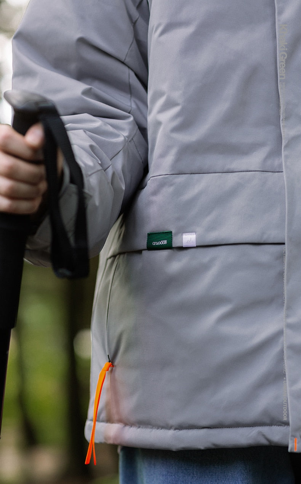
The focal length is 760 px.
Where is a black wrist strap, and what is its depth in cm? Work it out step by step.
Location: (55, 139)
Edge pixels: (32, 92), (79, 277)
Apparent size = sqrt((79 - 32)^2 + (277 - 92)^2) = 191 px
Physical size: about 21.7 cm
Distance from the camera = focal length * physical size / apparent size = 760 * 21.7 / 191 = 86.3 cm
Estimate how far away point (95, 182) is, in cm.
97.5
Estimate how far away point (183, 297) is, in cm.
103.0
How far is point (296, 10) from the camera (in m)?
1.054
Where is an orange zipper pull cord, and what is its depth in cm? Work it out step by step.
Location: (96, 410)
Edge pixels: (88, 463), (106, 361)
Apparent size = sqrt((106 - 88)^2 + (463 - 361)^2) = 104 px
Physical size: about 15.1 cm
Distance from the camera = focal length * physical size / apparent size = 760 * 15.1 / 104 = 110.3 cm
